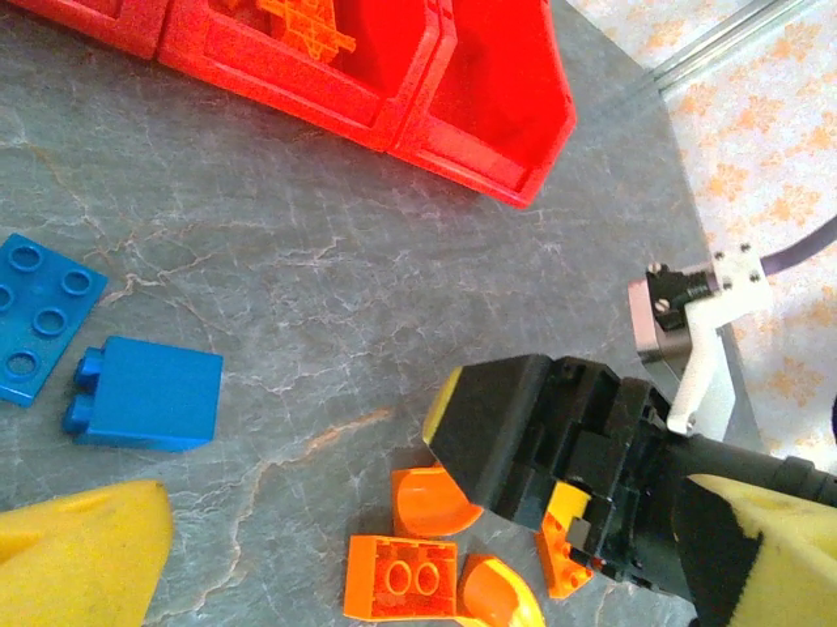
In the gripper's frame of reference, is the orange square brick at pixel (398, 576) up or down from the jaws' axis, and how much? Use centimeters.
down by 12.6 cm

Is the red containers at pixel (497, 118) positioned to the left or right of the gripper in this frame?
right

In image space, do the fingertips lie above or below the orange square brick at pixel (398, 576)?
above

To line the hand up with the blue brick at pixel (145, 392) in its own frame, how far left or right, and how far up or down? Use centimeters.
left by 9.1 cm, down by 2.5 cm

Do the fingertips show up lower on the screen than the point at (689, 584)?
no

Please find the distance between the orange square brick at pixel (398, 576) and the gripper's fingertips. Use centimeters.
15.0 cm

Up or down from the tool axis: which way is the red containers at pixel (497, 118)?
up

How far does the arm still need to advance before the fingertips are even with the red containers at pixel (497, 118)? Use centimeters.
33.9 cm

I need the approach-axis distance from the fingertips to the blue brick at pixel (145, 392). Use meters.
0.071 m

